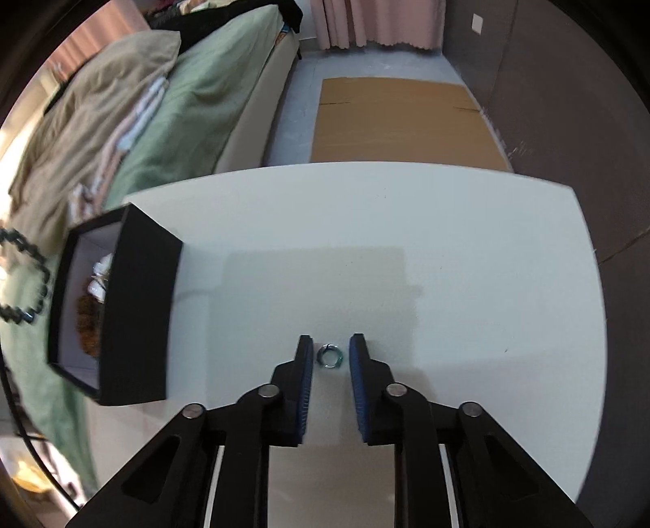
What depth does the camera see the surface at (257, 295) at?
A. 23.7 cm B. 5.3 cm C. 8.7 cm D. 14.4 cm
D
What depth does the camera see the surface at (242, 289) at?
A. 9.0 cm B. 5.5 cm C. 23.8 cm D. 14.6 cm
D
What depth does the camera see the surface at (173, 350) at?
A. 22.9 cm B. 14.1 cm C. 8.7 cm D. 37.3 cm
B
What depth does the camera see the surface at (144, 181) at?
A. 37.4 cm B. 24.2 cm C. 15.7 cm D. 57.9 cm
B
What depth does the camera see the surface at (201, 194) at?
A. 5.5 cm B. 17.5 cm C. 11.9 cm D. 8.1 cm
B
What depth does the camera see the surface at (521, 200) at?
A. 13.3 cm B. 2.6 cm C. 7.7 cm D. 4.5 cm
A
